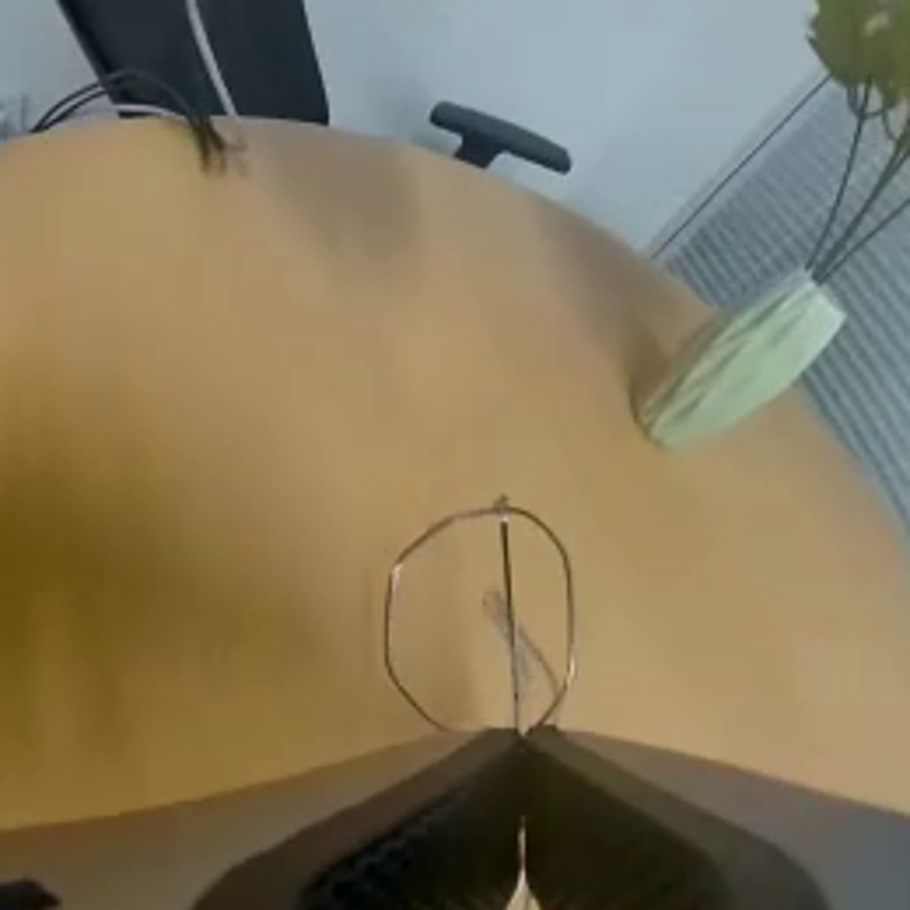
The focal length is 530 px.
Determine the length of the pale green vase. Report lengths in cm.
12.4
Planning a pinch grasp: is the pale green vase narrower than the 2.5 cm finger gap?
No.
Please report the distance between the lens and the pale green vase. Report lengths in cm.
25.4
